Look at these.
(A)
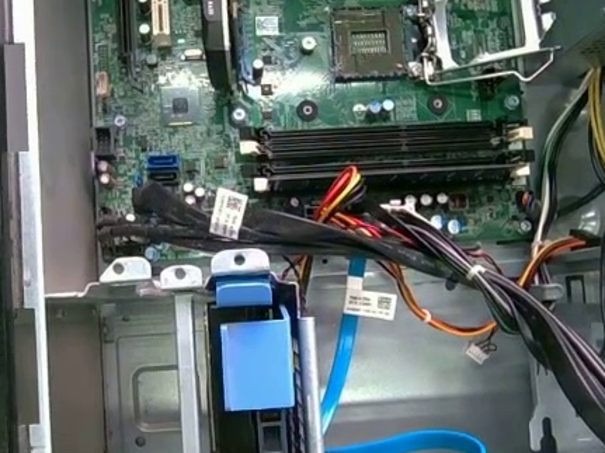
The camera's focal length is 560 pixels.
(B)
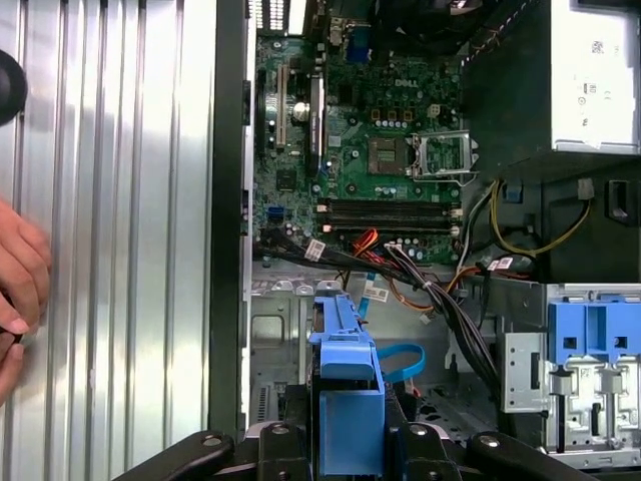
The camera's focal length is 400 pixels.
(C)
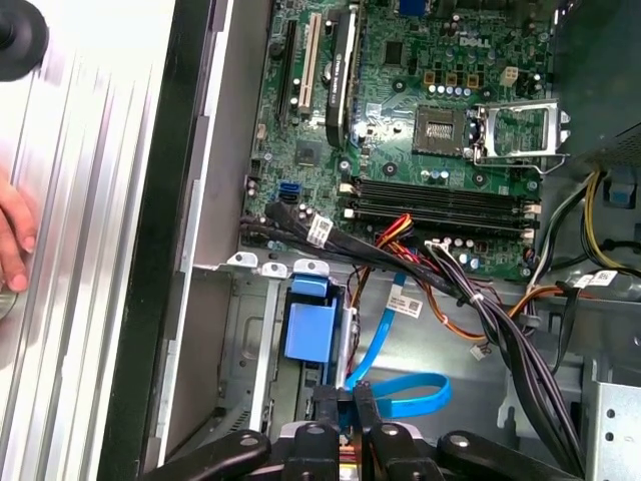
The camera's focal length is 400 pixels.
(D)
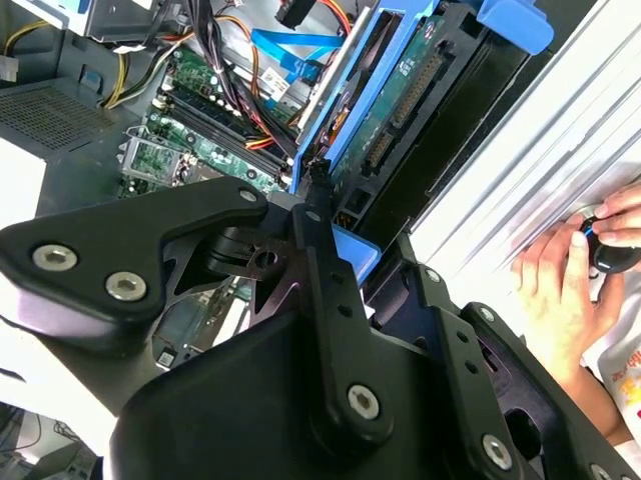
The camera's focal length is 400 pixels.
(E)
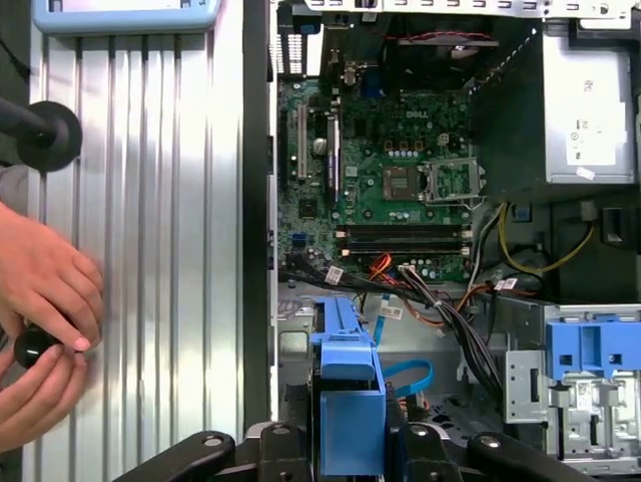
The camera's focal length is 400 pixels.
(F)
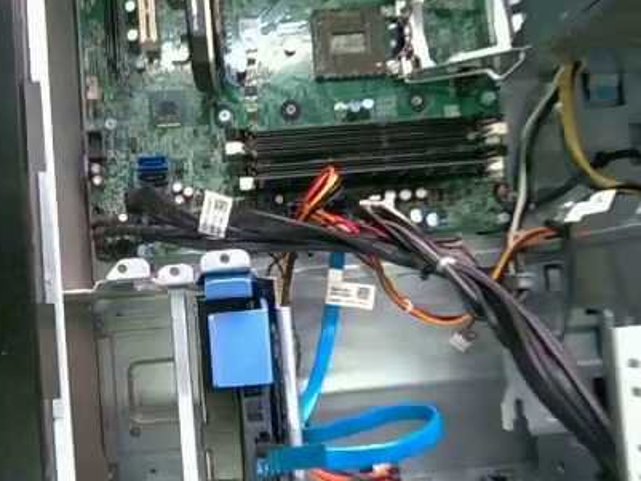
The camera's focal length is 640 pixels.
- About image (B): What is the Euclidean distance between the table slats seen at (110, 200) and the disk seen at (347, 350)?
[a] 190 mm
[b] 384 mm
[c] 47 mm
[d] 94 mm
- [b] 384 mm
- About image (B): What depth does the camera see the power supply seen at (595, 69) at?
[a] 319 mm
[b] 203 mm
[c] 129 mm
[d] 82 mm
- [a] 319 mm
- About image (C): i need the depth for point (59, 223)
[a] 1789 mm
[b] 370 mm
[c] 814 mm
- [b] 370 mm
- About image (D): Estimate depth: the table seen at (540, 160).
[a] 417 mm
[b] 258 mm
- [a] 417 mm
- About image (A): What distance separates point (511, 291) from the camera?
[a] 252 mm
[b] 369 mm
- [a] 252 mm
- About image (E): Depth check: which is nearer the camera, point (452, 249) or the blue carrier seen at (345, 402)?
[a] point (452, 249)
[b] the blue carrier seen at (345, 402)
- [b] the blue carrier seen at (345, 402)
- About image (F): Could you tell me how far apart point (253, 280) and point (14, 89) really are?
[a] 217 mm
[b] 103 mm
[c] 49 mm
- [b] 103 mm
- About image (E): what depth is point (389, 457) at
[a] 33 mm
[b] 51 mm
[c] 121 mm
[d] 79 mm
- [c] 121 mm
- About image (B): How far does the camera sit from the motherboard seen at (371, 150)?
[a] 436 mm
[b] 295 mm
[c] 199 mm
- [a] 436 mm
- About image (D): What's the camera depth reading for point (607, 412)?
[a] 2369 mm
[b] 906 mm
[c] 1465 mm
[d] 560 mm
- [d] 560 mm
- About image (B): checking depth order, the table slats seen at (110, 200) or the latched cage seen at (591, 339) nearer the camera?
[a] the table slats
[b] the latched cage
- [b] the latched cage
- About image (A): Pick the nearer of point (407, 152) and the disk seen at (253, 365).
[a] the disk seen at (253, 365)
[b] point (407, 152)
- [a] the disk seen at (253, 365)
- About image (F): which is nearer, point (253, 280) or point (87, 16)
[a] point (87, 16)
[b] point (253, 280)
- [b] point (253, 280)
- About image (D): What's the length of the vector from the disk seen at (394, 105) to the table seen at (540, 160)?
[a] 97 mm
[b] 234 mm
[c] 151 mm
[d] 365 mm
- [d] 365 mm
